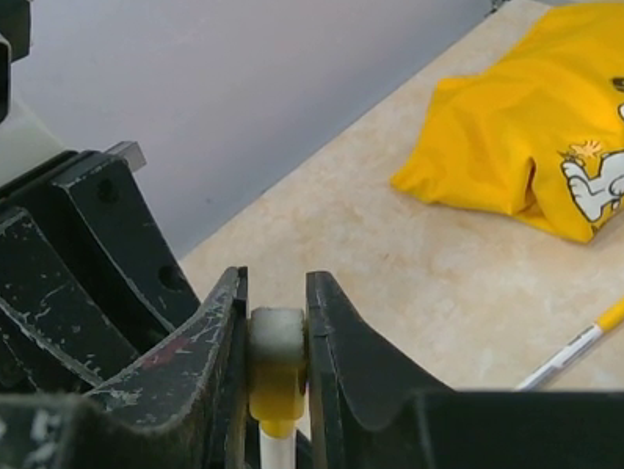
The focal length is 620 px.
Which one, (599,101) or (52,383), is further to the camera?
(599,101)

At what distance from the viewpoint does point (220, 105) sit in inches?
29.85

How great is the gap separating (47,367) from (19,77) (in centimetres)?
55.3

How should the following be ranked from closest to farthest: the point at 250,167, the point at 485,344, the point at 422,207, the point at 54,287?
1. the point at 54,287
2. the point at 485,344
3. the point at 422,207
4. the point at 250,167

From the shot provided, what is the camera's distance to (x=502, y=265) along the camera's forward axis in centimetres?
56.1

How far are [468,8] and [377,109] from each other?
0.745 ft

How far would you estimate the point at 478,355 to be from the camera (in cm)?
51.9

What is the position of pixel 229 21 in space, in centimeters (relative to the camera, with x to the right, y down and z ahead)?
(-9.8, -25.3, 71.1)

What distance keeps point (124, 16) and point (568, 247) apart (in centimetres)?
50.9

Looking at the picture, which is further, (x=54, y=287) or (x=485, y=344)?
(x=485, y=344)

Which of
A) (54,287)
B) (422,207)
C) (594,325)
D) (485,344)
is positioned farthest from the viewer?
(422,207)

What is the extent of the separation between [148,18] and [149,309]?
565 millimetres

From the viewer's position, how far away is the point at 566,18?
679 millimetres

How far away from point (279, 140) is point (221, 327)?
2.407ft

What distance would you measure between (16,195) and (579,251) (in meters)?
0.48

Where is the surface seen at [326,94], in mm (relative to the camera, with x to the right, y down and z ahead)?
(20, -189, 823)

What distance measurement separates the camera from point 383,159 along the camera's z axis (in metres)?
0.72

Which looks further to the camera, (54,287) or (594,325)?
(594,325)

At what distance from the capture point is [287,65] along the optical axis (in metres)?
0.77

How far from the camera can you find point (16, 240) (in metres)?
0.17

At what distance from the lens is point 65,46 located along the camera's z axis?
640 mm

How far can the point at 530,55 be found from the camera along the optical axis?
25.14 inches

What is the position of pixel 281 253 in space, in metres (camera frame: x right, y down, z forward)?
(-0.035, 0.020, 0.695)
